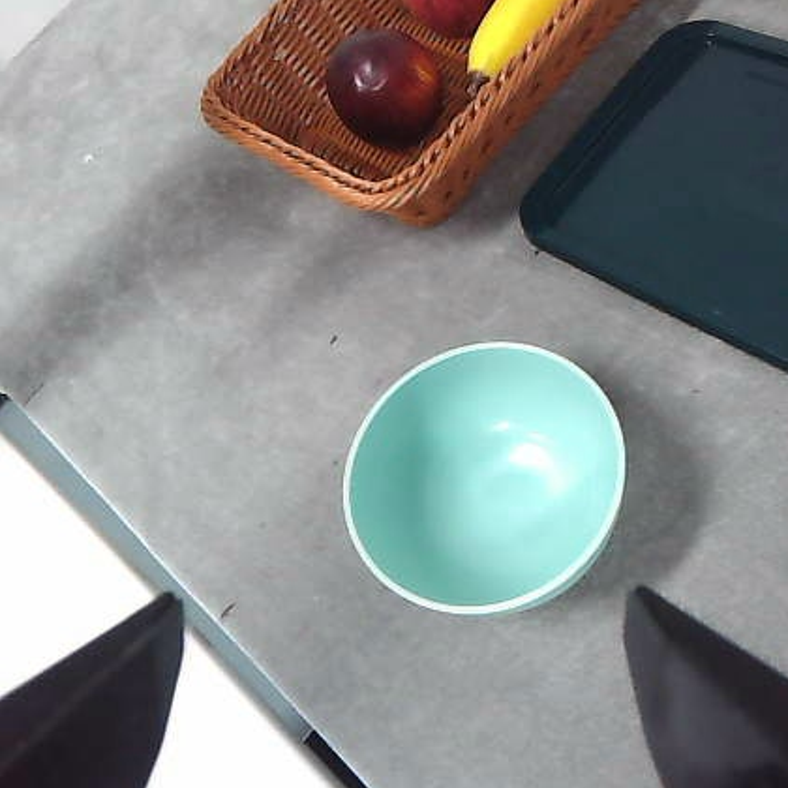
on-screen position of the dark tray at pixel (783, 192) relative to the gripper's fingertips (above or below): above
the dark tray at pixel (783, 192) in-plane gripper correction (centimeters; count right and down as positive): [+18.3, -2.3]
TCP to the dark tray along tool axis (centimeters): 31.8
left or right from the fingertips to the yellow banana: right
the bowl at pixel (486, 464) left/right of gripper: right
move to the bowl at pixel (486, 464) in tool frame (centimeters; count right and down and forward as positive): [+3.9, +9.6, +26.2]
